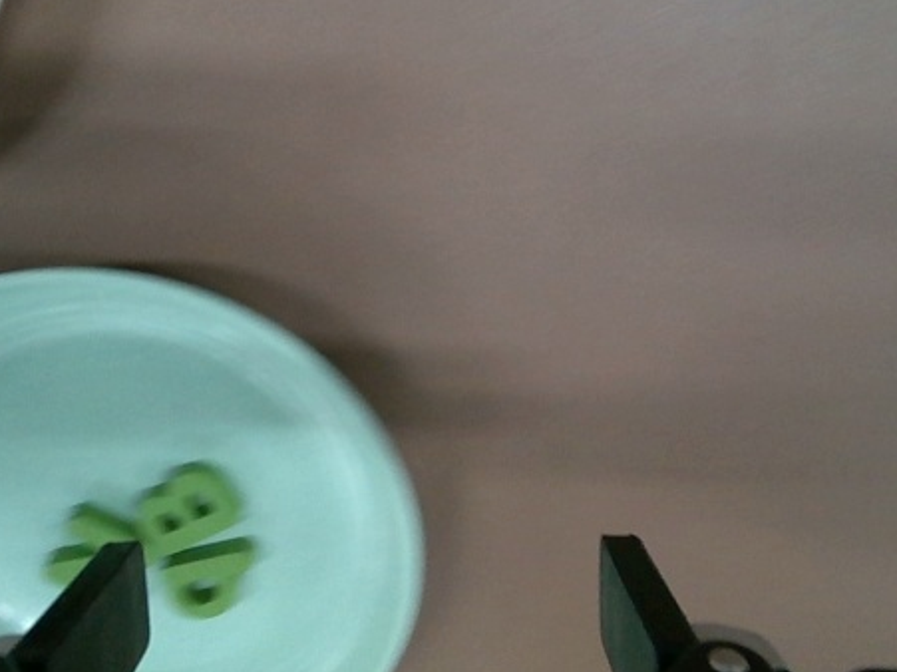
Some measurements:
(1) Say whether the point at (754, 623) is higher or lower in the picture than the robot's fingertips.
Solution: lower
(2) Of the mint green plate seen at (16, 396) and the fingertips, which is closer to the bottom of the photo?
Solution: the fingertips
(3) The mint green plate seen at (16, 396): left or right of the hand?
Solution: left
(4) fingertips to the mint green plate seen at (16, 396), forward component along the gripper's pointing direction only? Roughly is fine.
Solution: 8 centimeters
